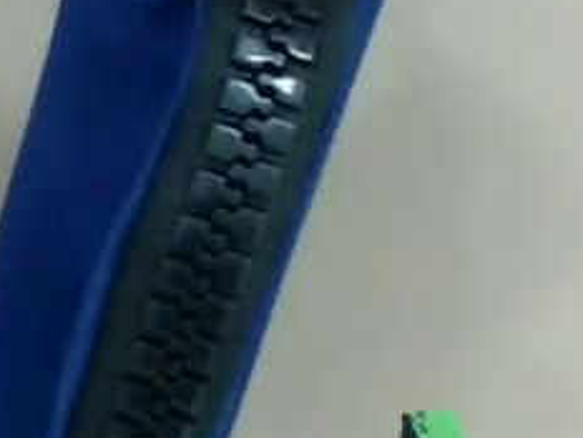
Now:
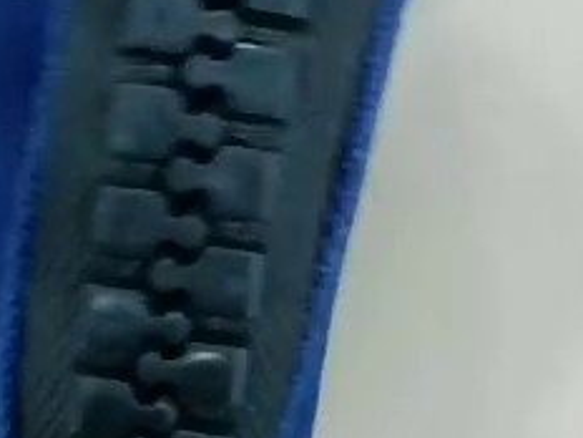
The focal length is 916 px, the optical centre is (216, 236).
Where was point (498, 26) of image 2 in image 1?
[424, 70]
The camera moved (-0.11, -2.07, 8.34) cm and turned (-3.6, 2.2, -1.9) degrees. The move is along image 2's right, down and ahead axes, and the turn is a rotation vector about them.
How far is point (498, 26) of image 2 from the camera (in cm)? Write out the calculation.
Match in image 1: (424, 70)
Lens distortion: too large to triangulate
Depth: about 14.9 cm
